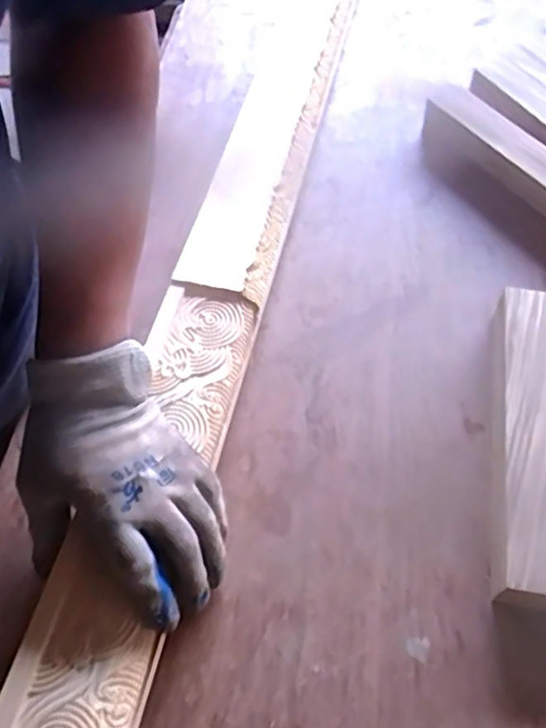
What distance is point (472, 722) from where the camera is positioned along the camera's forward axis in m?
0.404

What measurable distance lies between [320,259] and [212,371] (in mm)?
185

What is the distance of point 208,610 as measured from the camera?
0.444m

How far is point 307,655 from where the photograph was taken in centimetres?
42.7

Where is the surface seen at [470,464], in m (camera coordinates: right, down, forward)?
(0.158, 0.080, 0.501)

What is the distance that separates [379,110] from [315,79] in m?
0.093

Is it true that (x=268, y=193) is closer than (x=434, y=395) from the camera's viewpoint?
No

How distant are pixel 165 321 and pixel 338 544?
229 mm

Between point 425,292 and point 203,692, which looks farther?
point 425,292

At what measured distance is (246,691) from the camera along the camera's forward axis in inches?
16.46

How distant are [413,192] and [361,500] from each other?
1.131 ft

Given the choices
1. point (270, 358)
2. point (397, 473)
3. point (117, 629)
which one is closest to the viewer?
point (117, 629)

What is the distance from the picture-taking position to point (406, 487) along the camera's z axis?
1.621 ft

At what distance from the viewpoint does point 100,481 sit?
0.391 meters

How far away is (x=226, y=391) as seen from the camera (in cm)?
49.8

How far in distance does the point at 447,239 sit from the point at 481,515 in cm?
27.8

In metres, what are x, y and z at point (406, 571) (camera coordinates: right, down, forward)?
(0.097, 0.149, 0.452)

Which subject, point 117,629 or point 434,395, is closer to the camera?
point 117,629

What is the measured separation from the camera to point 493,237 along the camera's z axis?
24.13 inches

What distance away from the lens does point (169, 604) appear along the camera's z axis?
0.401 metres

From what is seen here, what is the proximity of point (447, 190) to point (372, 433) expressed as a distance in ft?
1.006

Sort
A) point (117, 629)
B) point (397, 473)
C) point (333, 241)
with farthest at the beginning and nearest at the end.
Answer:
point (333, 241), point (397, 473), point (117, 629)

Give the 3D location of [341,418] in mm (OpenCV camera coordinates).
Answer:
(57, 45, 520)
